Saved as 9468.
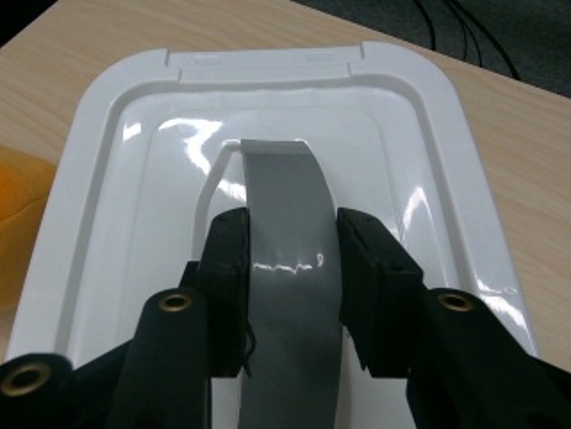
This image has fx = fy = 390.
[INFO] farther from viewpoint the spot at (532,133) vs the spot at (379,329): spot at (532,133)
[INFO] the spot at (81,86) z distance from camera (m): 0.346
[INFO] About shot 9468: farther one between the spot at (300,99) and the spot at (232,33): spot at (232,33)
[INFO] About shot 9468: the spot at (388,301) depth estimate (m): 0.076
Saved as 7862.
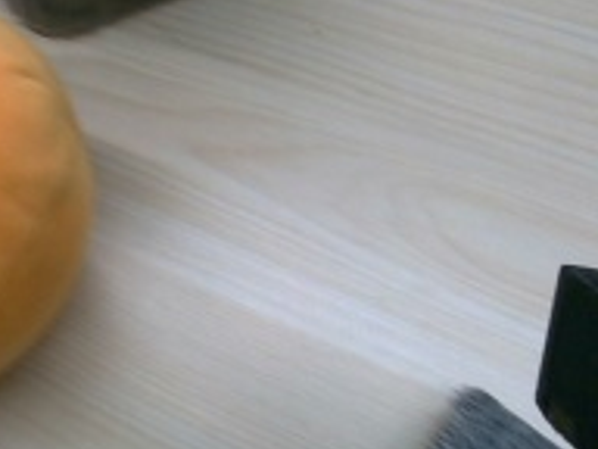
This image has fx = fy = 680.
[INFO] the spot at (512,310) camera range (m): 0.244
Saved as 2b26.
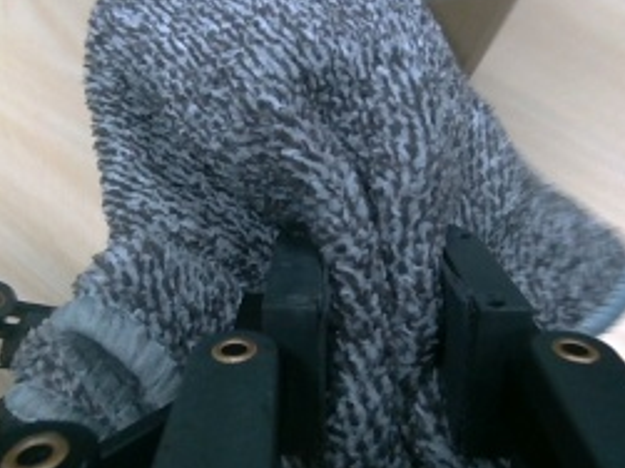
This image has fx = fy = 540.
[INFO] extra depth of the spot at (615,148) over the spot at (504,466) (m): 0.207
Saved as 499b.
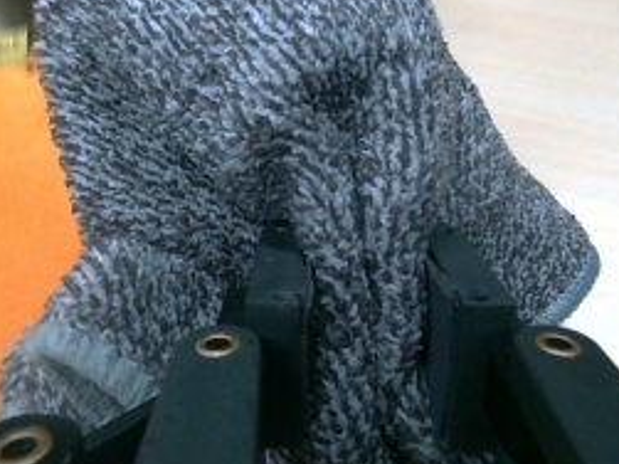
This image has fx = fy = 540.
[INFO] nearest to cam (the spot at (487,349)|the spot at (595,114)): spot at (487,349)
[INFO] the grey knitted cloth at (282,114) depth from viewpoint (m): 0.081
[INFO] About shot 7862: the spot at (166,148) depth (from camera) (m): 0.261
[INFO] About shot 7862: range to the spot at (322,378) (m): 0.220
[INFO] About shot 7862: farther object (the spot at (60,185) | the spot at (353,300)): spot at (353,300)
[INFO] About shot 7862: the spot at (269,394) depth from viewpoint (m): 0.215
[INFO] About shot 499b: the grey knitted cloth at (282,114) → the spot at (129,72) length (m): 0.027
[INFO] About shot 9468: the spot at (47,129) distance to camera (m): 0.323
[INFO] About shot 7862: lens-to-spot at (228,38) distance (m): 0.298
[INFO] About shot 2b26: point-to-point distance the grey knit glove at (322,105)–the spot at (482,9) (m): 0.183
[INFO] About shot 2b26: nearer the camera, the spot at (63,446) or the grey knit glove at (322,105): spot at (63,446)
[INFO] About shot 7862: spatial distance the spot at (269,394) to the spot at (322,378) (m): 0.018
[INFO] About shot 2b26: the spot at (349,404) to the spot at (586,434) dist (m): 0.036
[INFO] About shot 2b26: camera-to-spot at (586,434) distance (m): 0.056
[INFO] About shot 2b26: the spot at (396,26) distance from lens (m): 0.094
